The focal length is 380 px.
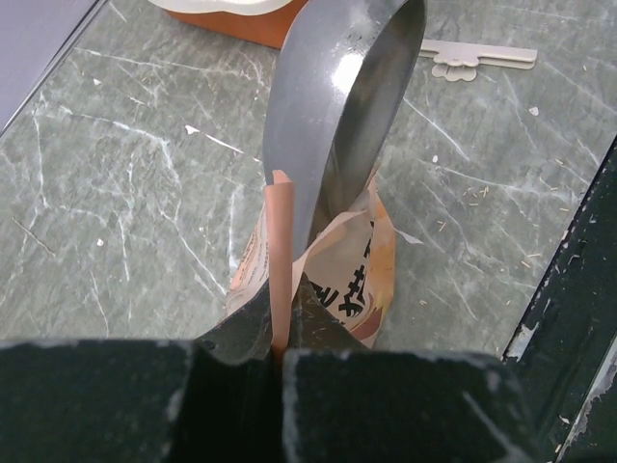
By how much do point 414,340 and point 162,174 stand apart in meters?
0.346

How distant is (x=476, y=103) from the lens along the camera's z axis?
390 millimetres

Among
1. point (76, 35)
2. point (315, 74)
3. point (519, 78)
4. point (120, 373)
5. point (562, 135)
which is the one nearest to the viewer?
point (120, 373)

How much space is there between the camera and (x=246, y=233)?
412mm

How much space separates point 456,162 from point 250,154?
8.90 inches

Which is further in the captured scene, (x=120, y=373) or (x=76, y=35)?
(x=76, y=35)

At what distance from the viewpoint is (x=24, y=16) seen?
55.5 cm

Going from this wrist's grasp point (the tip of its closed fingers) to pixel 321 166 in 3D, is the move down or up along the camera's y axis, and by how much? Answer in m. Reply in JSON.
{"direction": "up", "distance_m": 0.042}

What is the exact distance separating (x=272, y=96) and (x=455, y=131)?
297 mm

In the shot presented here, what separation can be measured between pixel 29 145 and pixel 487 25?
0.625 meters

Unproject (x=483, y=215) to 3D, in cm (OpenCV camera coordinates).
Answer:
(16.6, -1.7, 35.5)

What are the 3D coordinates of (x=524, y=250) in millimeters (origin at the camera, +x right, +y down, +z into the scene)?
(196, 15, 337)

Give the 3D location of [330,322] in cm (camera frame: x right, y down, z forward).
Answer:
(0.6, 2.2, 9.2)

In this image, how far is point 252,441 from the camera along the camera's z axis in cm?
6.7

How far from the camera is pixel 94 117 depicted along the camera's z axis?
52.4 cm

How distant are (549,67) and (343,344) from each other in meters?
0.432

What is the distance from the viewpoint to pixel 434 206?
36.9cm

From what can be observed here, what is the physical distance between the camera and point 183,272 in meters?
0.417

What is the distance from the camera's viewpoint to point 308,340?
8.1 centimetres

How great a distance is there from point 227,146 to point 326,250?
1.046 feet

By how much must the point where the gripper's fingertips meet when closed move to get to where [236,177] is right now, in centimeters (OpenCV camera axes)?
(-7.6, -8.3, 28.7)

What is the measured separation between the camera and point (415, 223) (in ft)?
1.210

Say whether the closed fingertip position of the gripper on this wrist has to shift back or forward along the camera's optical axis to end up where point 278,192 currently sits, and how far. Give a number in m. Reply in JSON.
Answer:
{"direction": "back", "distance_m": 0.066}

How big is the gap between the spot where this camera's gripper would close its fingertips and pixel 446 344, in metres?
0.236

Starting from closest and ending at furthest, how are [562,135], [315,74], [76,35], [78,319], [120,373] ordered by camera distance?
1. [120,373]
2. [315,74]
3. [562,135]
4. [78,319]
5. [76,35]

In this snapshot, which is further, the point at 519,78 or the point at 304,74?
the point at 519,78

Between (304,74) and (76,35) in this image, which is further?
(76,35)
